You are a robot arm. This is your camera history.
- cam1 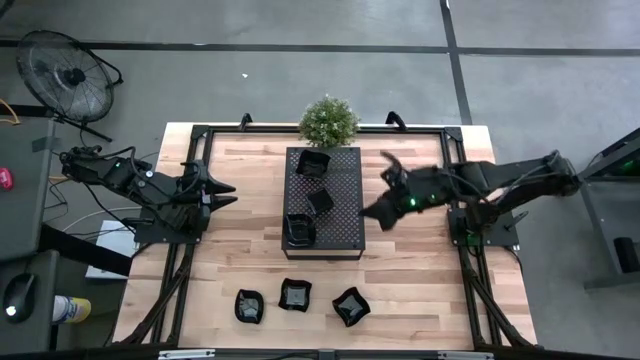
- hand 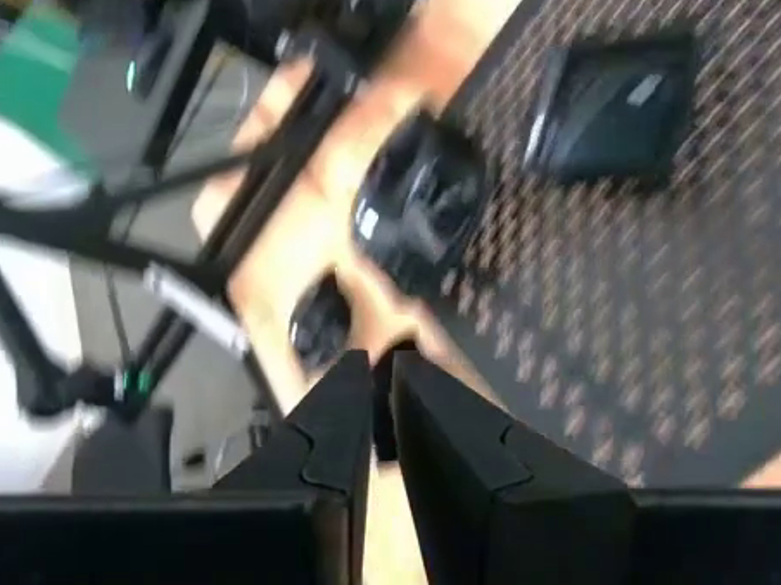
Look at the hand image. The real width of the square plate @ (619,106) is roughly 61mm.
